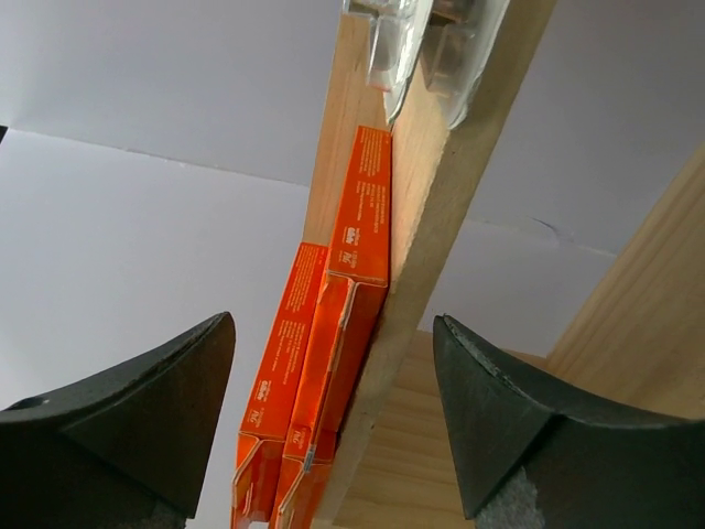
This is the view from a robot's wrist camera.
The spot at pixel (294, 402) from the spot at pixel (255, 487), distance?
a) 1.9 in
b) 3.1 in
a
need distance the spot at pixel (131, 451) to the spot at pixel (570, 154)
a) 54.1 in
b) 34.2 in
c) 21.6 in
c
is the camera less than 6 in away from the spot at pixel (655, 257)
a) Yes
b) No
b
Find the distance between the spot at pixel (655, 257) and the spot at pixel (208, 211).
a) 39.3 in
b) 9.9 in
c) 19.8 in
c
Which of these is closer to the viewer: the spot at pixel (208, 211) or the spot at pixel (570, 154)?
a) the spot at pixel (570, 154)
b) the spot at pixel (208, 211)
a
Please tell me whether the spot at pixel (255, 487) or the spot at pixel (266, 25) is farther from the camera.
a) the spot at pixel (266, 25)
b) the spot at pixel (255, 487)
a
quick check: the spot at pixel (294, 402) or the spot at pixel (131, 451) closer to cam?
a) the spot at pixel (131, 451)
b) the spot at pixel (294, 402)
a
